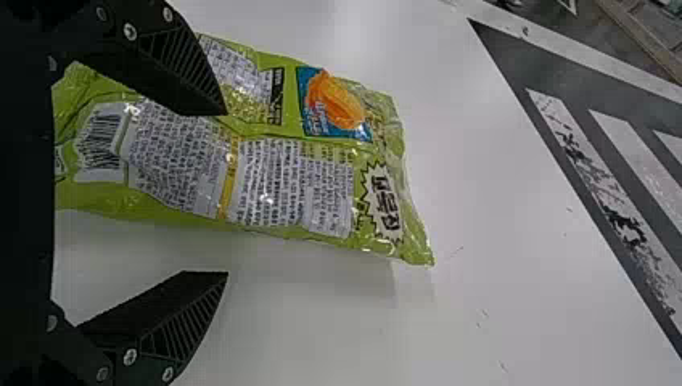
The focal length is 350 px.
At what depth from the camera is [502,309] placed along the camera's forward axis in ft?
0.884

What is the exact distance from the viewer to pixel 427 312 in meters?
0.241

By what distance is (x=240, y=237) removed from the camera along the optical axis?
22.2cm

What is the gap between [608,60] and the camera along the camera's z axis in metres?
4.091

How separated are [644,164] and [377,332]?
3319 millimetres

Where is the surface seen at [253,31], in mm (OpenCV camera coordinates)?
(-94, -162, 351)

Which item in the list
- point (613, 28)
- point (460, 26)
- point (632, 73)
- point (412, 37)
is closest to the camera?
point (412, 37)

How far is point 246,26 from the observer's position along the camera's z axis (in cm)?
35.2

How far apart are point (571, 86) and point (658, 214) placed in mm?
1311

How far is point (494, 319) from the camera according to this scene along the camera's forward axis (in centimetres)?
26.1

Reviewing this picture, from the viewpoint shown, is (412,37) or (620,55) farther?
(620,55)

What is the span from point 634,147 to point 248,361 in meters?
3.559

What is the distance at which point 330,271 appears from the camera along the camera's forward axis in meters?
0.230

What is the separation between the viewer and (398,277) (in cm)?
24.8

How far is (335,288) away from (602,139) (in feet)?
10.149

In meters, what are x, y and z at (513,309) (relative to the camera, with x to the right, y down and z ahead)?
(0.132, 0.093, 0.274)

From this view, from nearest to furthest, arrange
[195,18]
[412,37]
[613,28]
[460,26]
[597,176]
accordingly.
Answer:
[195,18] → [412,37] → [460,26] → [597,176] → [613,28]

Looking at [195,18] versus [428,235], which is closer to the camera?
[428,235]

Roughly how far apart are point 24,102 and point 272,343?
0.497ft

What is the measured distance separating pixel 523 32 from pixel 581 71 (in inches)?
27.36

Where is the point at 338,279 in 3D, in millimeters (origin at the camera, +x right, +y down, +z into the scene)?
(-5, 57, 229)

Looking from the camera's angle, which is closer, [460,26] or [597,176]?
[460,26]

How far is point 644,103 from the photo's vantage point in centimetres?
362.8
